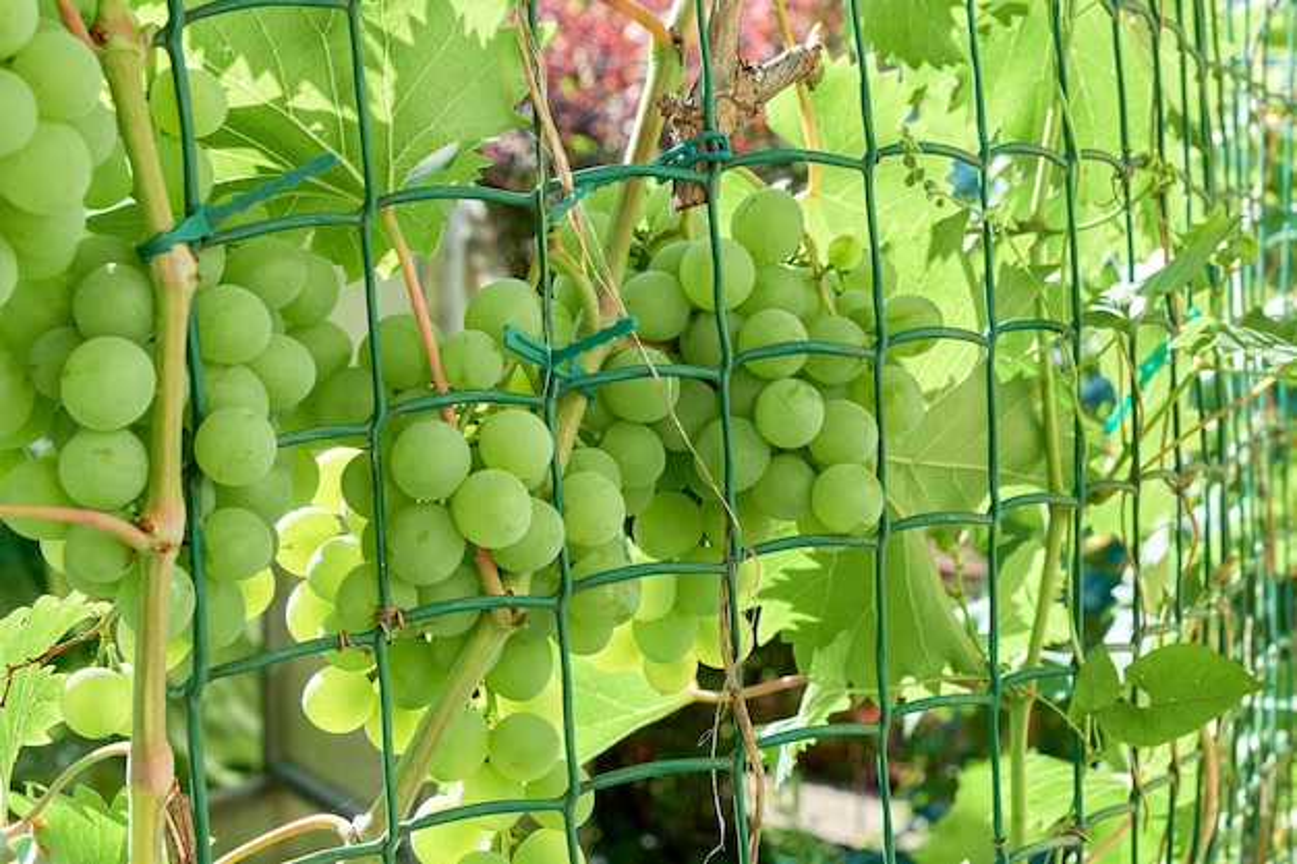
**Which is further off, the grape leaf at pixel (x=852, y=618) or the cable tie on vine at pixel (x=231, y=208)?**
grape leaf

